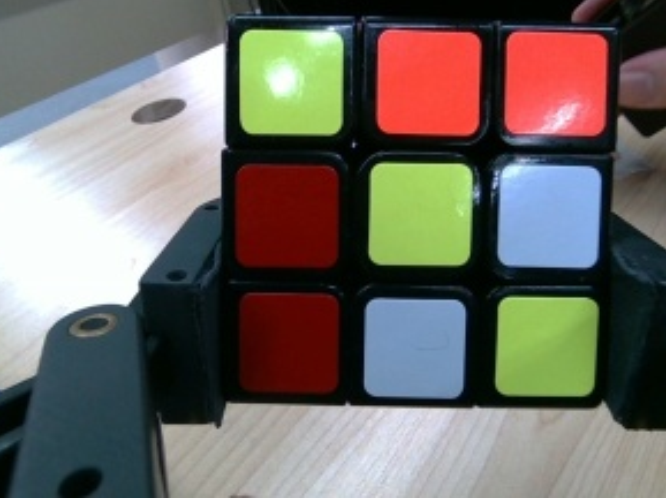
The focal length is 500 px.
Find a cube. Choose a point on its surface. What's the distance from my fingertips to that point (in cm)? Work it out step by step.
Where the fingertips would meet: at (389, 230), depth ≈ 11.2 cm
Cube: at (420, 213), depth ≈ 7.9 cm
Ahead = object depth - fingertip depth = 7.9 - 11.2 = -3.3 cm
Right of the fingertips ≈ 0.2 cm
Down from the fingertips ≈ -0.3 cm
Distance = √(ahead² + right² + down²) = √((-3.3)² + 0.2² + (-0.3)²) = 3.3 cm
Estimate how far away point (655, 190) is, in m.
0.271
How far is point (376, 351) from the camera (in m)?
0.080
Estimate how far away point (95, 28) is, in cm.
150.5
